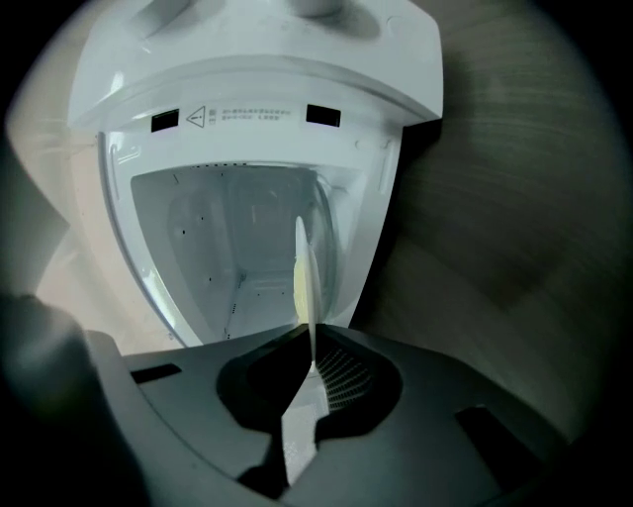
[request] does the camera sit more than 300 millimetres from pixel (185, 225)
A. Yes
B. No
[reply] B
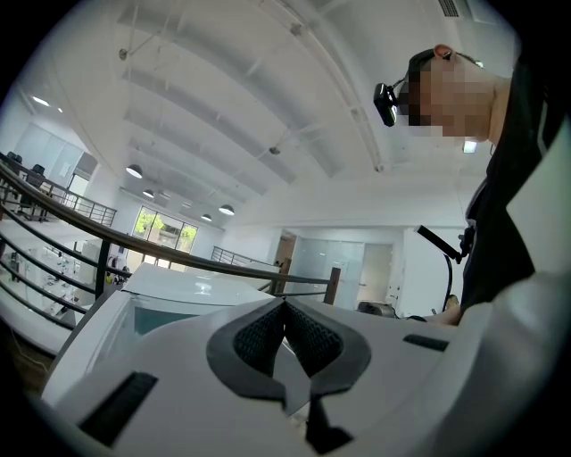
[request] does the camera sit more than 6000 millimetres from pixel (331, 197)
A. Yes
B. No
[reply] B
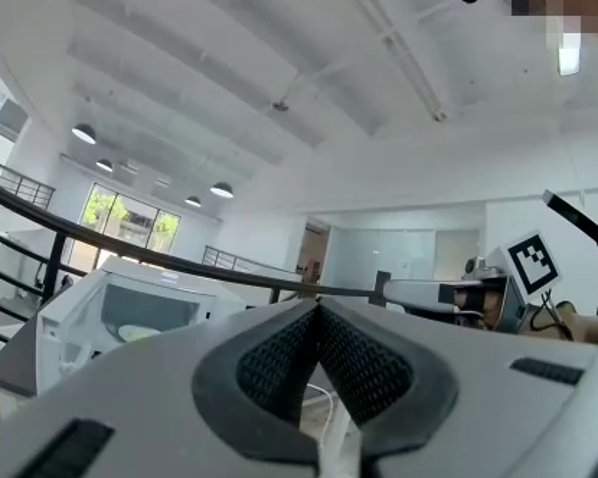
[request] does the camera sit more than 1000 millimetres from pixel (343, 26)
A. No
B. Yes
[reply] B
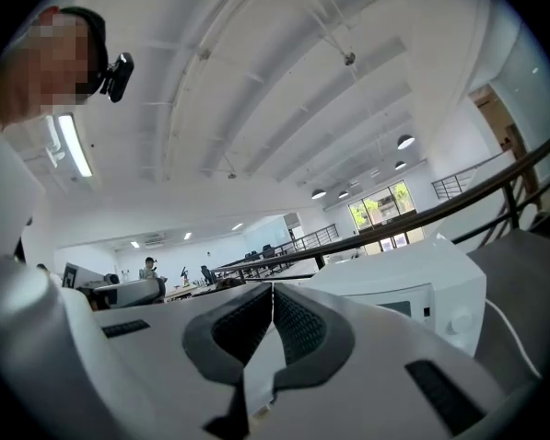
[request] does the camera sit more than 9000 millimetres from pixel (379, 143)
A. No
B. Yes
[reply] A
